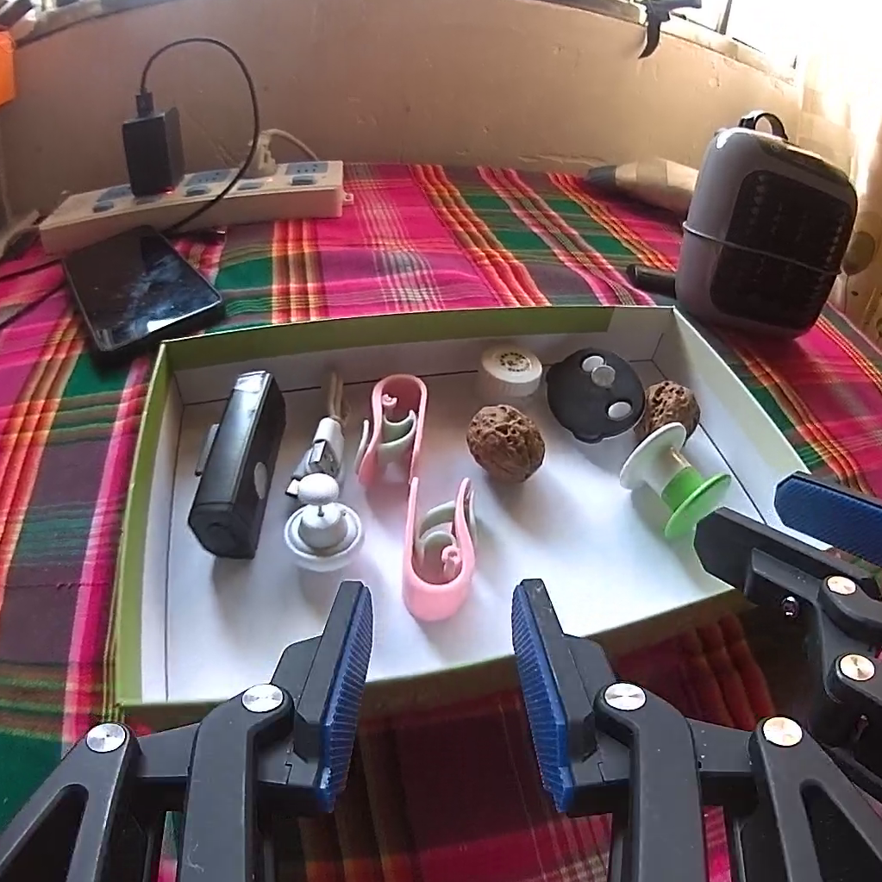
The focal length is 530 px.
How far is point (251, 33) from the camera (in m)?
0.36
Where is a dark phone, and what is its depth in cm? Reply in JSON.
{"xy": [136, 293], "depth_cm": 26.2}
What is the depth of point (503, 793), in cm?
12.8
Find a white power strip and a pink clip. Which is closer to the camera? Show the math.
White power strip: pixel (299, 188), depth ≈ 34.3 cm
Pink clip: pixel (438, 569), depth ≈ 16.4 cm
Compare the depths: 16.4 < 34.3
Answer: pink clip
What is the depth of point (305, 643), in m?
0.10
